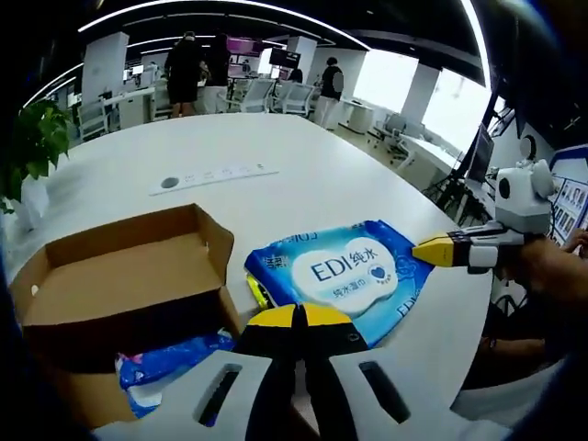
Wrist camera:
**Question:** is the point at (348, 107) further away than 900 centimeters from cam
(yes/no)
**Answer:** No.

